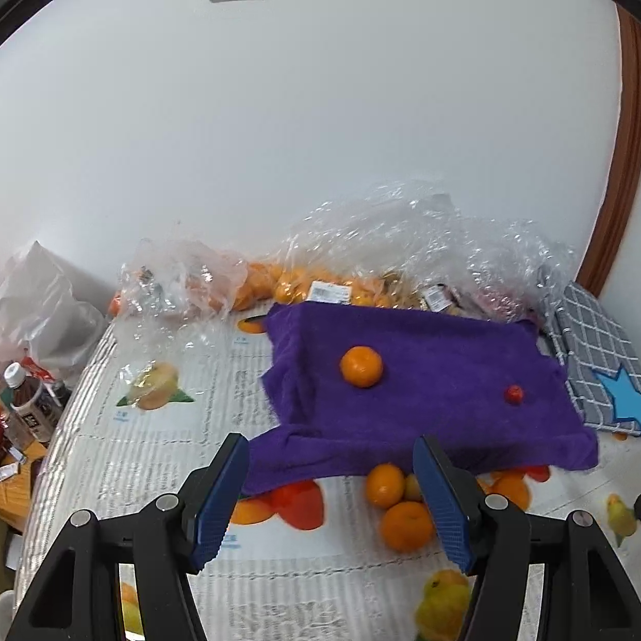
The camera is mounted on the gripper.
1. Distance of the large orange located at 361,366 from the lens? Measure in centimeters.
31.4 cm, roughly.
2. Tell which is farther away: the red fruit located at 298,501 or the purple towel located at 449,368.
The purple towel sits farther back.
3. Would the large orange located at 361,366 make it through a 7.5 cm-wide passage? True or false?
True.
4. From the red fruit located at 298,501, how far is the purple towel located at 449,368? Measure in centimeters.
24.2 cm
